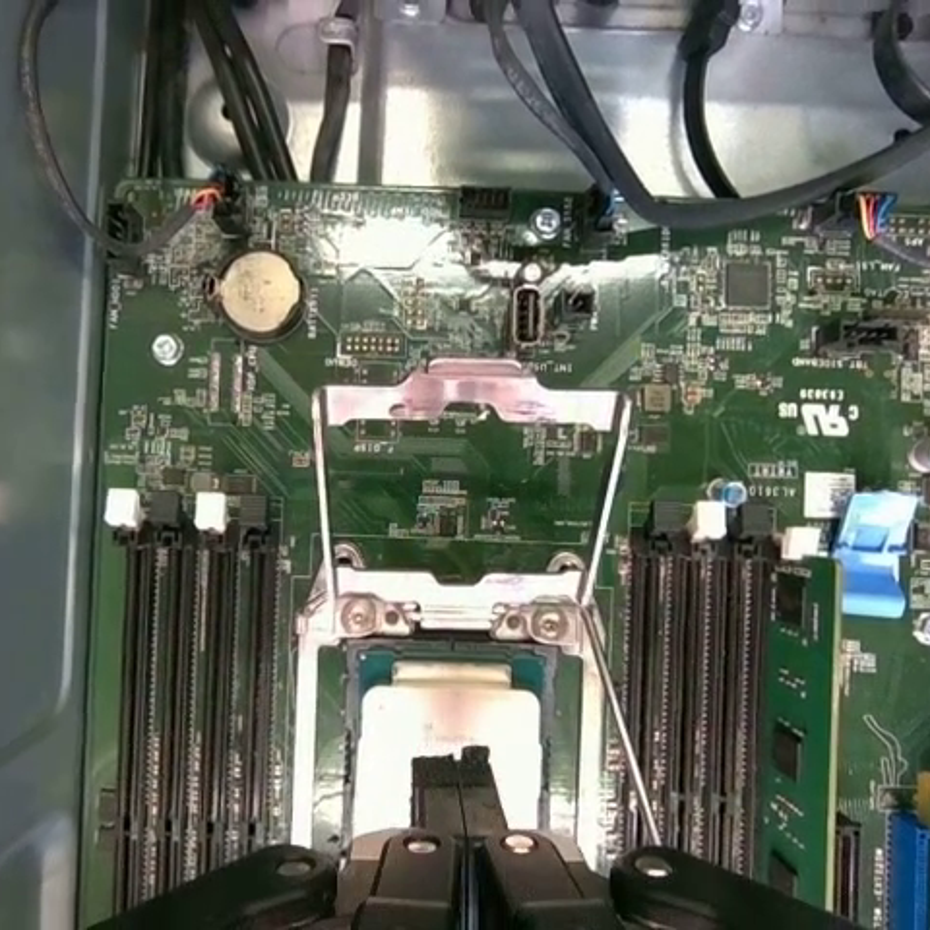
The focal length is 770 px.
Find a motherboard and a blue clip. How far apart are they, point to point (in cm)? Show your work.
Motherboard: at (810, 512), depth ≈ 19.2 cm
Blue clip: at (870, 541), depth ≈ 18.8 cm
Offset in the image plane ≈ 1.4 cm
Depth offset = 19.2 - 18.8 = 0.4 cm
Straight-line distance = √(offset in the image plane² + depth offset²) = √(1.4² + 0.4²) = 1.5 cm
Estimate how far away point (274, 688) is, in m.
0.190
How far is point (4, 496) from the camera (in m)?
0.153
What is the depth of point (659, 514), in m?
0.175
